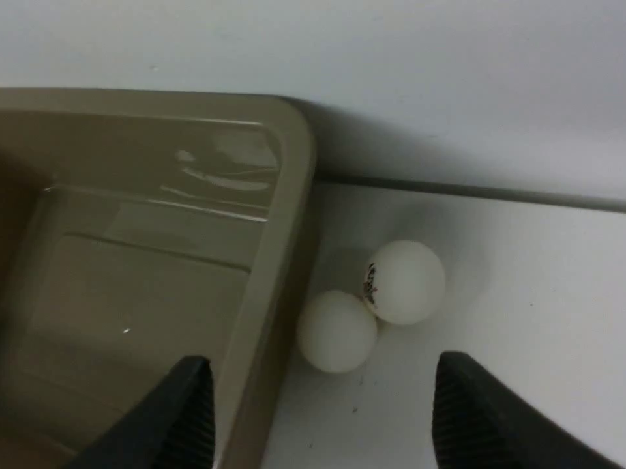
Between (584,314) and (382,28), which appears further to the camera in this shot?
(584,314)

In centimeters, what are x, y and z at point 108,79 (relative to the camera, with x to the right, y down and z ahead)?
(-11.1, -8.4, 32.2)

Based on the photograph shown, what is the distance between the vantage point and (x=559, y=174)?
28.4cm

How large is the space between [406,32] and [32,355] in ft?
1.086

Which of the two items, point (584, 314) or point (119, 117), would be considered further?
point (119, 117)

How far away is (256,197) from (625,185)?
19.2 cm

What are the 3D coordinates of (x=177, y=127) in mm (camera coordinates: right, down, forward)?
(-67, -53, 292)

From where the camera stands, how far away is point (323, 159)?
34.5 cm

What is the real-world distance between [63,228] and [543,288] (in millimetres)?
323

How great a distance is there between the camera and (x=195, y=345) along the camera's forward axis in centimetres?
34.9

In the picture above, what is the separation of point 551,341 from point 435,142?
0.107 meters

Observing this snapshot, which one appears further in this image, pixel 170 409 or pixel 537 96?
pixel 537 96

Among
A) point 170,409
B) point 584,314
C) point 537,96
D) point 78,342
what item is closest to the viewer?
point 170,409

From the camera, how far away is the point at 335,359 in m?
0.286

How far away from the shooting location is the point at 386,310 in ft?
0.909

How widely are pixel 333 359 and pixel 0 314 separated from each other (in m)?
0.273

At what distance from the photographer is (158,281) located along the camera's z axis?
375 millimetres

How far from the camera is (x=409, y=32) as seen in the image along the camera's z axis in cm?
20.8

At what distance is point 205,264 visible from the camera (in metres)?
0.365

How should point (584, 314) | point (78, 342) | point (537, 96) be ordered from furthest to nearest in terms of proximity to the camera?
point (78, 342) → point (584, 314) → point (537, 96)

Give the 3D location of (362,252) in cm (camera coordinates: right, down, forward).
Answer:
(2.7, 1.0, 32.6)

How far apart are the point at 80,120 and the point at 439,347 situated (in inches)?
8.84

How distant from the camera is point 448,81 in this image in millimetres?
233
